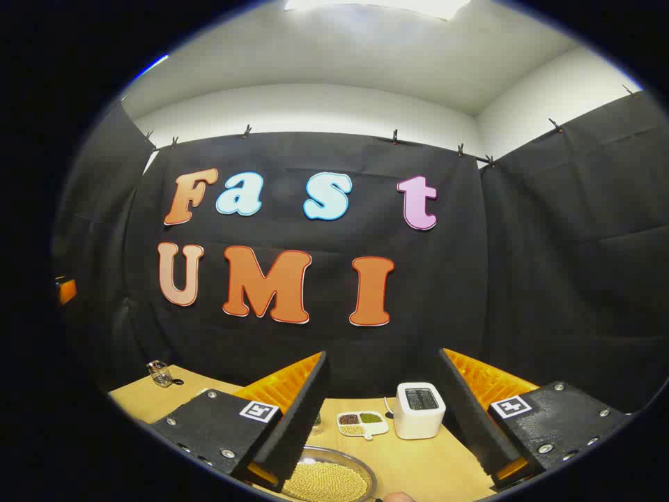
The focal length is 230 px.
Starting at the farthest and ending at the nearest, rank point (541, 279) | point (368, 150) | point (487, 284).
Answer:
point (368, 150), point (487, 284), point (541, 279)

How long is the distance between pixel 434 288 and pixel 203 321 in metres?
1.008

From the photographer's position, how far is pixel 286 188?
0.918 metres

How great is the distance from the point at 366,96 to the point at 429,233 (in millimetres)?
1750

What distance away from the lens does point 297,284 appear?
2.722 feet

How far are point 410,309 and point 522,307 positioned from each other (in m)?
0.485

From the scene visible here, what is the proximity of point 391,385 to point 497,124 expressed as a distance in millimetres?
2526

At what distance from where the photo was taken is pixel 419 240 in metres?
0.904

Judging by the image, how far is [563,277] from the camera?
0.468m

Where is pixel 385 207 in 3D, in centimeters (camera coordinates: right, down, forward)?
(20.7, -20.9, 90.5)

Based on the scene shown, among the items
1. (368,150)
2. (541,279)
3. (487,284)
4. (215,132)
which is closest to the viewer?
(541,279)

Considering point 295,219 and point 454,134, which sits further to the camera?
point 454,134

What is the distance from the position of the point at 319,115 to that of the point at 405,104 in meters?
0.891

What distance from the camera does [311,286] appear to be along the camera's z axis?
2.748ft

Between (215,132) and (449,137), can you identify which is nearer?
(215,132)

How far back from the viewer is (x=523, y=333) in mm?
587

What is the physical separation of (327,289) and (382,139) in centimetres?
87.5

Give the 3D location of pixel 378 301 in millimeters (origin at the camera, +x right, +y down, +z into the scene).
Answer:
(170, 226, 847)

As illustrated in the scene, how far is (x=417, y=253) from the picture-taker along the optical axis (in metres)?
0.893

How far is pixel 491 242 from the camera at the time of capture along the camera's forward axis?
0.884 meters

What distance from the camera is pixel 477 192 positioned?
0.941 m

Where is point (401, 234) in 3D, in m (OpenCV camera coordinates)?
(0.277, -0.079, 0.905)
